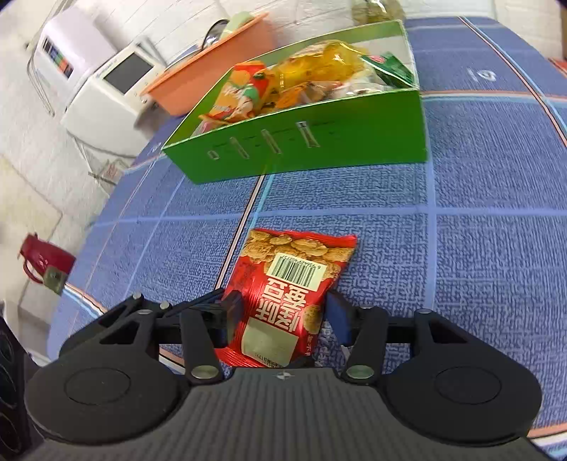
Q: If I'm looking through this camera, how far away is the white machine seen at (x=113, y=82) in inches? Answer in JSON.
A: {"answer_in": 21.8}
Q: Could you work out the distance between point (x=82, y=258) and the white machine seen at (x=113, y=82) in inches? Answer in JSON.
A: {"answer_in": 20.0}
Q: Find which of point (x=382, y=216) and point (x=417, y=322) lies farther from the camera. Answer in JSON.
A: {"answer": "point (x=382, y=216)"}
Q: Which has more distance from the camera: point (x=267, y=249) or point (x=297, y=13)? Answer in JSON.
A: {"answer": "point (x=297, y=13)"}
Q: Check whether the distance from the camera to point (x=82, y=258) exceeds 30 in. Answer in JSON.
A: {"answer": false}
